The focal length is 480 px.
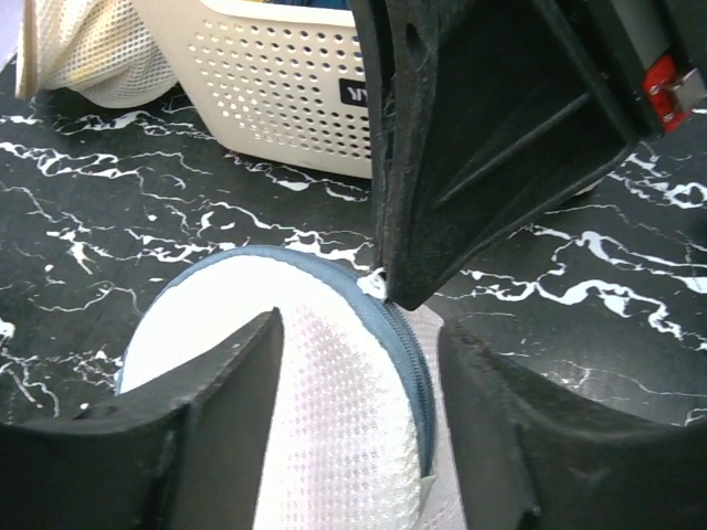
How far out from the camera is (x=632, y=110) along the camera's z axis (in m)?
0.114

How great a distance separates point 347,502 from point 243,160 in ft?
1.109

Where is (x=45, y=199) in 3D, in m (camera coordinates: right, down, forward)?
(-0.269, -0.058, 0.421)

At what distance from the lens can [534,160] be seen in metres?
0.131

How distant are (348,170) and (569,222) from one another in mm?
174

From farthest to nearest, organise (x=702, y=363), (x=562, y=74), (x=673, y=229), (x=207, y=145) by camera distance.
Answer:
(x=207, y=145) > (x=673, y=229) > (x=702, y=363) > (x=562, y=74)

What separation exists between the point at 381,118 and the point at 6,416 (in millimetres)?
357

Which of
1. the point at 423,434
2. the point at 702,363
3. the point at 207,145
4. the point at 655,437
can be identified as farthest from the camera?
the point at 207,145

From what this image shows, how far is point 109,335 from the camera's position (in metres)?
0.356

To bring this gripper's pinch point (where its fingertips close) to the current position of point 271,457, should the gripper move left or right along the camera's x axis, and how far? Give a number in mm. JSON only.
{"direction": "left", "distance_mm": 28}

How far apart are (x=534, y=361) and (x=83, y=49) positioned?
421 mm

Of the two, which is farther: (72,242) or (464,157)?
(72,242)

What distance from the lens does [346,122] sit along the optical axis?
0.326m

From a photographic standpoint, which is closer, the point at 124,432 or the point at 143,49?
the point at 124,432

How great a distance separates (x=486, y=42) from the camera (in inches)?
4.32

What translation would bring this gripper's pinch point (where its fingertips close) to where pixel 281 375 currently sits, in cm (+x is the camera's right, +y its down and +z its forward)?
(-2.5, 1.6, 0.8)

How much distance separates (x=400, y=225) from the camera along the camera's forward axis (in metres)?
0.132

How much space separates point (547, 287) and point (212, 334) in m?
0.246

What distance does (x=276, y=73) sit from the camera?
0.303 meters

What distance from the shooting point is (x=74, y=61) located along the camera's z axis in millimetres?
392

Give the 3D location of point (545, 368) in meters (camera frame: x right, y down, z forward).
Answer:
(0.128, 0.069, 0.313)

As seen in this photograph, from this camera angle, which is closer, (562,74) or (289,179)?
(562,74)

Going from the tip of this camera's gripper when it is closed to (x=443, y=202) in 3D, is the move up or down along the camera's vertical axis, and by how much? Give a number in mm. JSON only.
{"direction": "up", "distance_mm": 37}

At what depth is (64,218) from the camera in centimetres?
41.0

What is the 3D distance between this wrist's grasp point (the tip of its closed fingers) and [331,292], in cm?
1.4

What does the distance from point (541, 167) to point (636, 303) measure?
9.77 inches

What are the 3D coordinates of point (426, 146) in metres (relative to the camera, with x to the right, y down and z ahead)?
(0.019, -0.030, 0.121)
